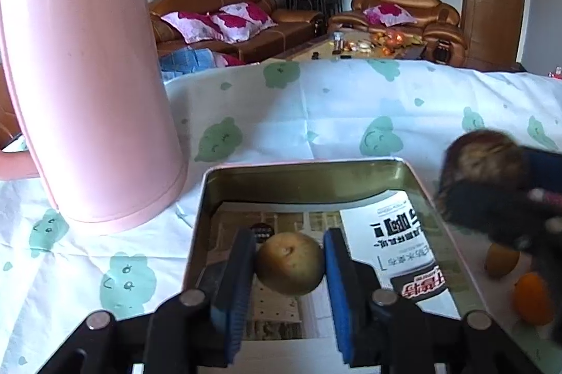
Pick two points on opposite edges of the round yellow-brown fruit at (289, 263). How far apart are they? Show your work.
Physical size ≈ 2.3 cm
Edges: (289, 232), (289, 295)
Size in the image = 295 − 232 = 63 px
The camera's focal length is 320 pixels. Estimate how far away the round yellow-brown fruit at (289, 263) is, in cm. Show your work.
Distance = focal length × physical size ÷ size in the image = 320 × 2.3 ÷ 63 = 11.7 cm
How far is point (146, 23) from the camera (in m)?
0.21
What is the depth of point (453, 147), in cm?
11.9
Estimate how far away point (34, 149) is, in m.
0.19
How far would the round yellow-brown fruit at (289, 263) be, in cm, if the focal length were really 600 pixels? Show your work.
Distance = focal length × physical size ÷ size in the image = 600 × 2.3 ÷ 63 = 21.9 cm
